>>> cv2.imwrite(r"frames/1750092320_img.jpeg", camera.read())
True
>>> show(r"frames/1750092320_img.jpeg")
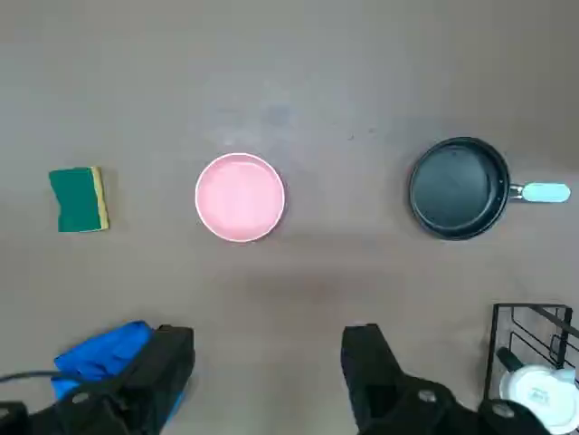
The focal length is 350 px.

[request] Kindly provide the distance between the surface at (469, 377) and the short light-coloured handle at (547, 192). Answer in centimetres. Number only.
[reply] 35.1
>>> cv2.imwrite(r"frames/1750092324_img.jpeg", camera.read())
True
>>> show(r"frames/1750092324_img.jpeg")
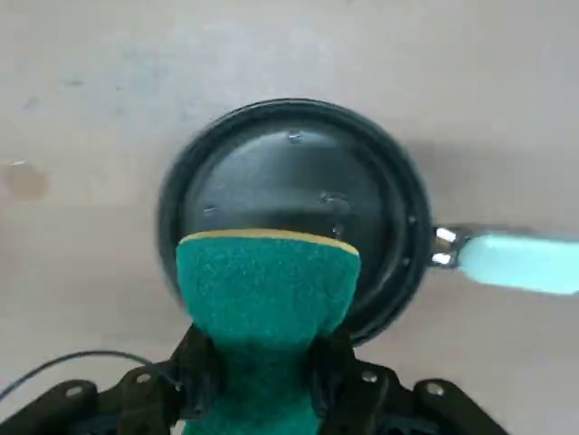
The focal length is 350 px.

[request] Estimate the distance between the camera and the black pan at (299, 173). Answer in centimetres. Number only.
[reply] 22.2
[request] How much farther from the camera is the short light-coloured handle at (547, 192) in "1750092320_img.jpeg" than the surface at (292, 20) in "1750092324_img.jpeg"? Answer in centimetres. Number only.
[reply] 34.2
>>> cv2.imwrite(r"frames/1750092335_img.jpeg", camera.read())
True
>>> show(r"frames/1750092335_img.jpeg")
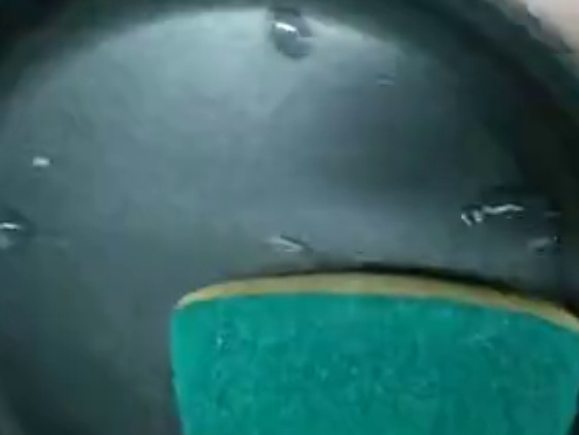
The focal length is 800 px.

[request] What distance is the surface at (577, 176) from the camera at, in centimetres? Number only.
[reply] 13.5
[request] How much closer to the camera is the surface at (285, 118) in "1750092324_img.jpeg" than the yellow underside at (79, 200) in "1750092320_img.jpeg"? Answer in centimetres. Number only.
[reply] 35.4
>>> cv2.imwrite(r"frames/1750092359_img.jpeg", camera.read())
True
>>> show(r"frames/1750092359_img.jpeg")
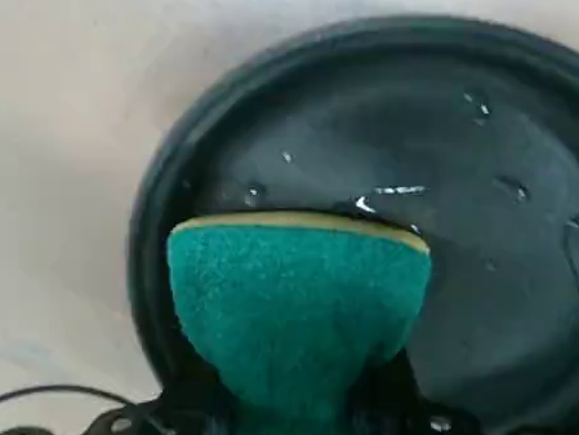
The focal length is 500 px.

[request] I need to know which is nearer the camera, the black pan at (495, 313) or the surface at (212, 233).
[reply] surface at (212, 233)
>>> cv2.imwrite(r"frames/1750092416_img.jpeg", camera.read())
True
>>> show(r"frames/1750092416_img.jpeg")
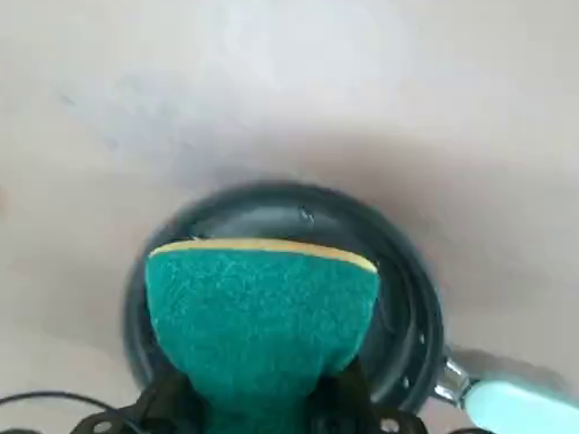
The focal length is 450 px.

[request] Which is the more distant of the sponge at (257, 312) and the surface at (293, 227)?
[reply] surface at (293, 227)
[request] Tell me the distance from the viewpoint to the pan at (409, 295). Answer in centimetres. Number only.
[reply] 22.9
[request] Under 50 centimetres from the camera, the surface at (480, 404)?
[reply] yes
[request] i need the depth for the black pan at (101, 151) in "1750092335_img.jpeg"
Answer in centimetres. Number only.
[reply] 16.7
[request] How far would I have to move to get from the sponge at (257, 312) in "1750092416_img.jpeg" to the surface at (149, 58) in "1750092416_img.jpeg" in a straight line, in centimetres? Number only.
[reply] 15.8
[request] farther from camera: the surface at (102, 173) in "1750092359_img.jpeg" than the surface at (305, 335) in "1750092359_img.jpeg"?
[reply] yes
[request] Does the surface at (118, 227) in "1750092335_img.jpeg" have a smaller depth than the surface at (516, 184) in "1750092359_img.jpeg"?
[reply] no
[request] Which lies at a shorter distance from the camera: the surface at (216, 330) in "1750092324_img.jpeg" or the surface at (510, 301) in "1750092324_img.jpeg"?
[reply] surface at (216, 330) in "1750092324_img.jpeg"
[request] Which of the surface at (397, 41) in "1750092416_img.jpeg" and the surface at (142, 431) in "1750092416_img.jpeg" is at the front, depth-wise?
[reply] surface at (142, 431) in "1750092416_img.jpeg"
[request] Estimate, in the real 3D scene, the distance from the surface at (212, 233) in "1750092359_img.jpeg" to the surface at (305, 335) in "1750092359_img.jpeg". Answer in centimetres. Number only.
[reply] 3.4
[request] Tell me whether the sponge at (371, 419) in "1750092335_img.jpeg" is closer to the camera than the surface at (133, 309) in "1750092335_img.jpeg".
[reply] yes
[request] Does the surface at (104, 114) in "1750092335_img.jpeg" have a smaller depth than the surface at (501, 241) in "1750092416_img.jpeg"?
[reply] yes
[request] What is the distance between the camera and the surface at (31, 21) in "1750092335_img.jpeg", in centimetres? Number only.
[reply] 15.3
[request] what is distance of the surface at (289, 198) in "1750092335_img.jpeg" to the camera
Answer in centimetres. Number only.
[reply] 15.9
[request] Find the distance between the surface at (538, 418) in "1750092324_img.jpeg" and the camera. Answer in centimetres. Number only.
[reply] 26.6
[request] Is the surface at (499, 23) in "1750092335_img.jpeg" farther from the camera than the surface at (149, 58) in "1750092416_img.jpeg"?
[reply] no
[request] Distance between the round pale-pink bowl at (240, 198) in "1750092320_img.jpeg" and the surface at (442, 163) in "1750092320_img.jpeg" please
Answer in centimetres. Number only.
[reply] 33.5
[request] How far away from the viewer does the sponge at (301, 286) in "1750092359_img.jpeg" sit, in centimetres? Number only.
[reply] 12.2
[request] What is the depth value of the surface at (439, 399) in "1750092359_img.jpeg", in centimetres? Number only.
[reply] 17.4
